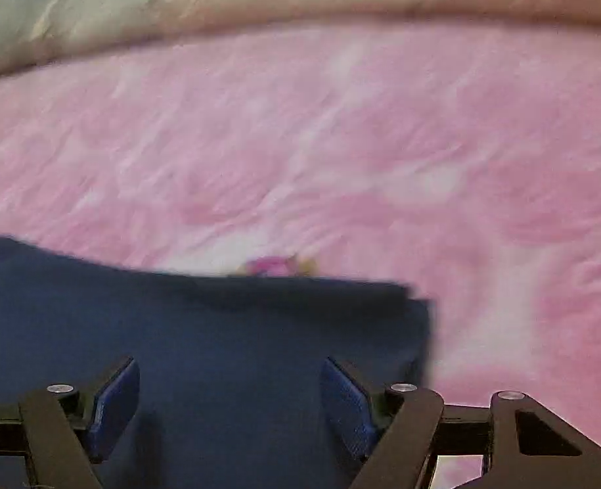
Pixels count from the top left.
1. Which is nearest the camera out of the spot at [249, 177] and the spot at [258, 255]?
spot at [258, 255]
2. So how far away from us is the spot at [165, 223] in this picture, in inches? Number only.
12.5
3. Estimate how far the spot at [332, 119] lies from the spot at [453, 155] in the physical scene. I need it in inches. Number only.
4.5
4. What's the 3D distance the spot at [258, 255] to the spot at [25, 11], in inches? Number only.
34.5
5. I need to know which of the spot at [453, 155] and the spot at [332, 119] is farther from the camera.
spot at [332, 119]
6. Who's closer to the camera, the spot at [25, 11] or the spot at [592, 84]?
spot at [592, 84]
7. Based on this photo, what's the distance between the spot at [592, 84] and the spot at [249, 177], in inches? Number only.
13.9
